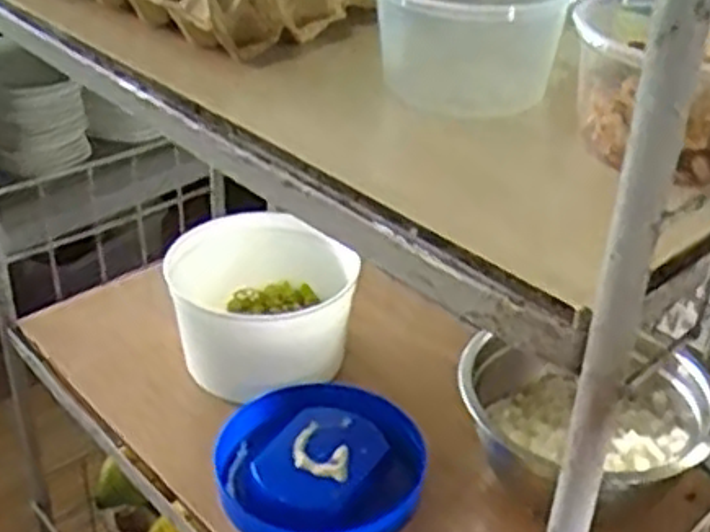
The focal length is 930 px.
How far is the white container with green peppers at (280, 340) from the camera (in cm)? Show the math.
Edge pixels: (161, 270), (361, 270)
True span: about 17.8 cm
Span in pixels = 361 - 161 = 200 px
Distance from the camera = focal length * true span / span in pixels = 930 * 17.8 / 200 = 82.8 cm
